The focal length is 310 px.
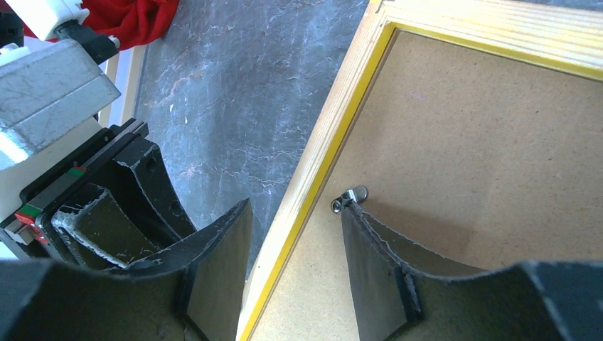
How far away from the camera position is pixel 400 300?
64mm

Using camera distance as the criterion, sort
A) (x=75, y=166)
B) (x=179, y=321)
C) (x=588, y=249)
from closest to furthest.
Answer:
(x=179, y=321) < (x=588, y=249) < (x=75, y=166)

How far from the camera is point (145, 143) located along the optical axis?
0.516 feet

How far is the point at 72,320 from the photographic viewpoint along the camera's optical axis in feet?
0.121

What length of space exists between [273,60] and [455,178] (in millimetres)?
155

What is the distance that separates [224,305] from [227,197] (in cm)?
16.7

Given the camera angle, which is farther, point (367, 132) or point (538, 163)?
point (367, 132)

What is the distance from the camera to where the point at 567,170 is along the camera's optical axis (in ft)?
0.319

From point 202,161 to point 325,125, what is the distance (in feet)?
0.559

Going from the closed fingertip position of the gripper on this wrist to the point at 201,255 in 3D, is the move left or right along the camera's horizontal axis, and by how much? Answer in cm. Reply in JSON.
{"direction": "left", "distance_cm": 2.4}

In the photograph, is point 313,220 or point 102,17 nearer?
point 313,220

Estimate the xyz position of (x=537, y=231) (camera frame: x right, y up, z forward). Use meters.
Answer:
(0.079, -0.020, 0.102)

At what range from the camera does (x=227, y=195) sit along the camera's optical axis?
256 mm

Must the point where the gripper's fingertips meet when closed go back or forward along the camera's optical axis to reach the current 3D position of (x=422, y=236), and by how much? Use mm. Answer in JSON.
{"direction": "back", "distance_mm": 22}

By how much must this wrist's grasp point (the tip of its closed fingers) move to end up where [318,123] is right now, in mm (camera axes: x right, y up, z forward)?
(11, 42, 13)

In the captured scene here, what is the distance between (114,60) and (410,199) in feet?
1.456

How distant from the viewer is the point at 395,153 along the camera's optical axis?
139mm

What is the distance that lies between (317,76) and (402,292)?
15.3 cm

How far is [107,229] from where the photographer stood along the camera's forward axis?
13.8 cm

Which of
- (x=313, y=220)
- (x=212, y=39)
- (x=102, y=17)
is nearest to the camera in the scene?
(x=313, y=220)

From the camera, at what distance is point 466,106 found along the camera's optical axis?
0.119m

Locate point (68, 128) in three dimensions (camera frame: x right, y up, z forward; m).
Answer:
(-0.074, 0.014, 0.098)

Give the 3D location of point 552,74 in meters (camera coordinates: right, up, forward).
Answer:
(0.084, 0.032, 0.101)

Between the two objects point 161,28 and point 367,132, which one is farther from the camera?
point 161,28

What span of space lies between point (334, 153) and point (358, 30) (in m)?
0.061

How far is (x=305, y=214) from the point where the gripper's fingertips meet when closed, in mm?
25

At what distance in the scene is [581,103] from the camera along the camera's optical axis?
9.6 centimetres
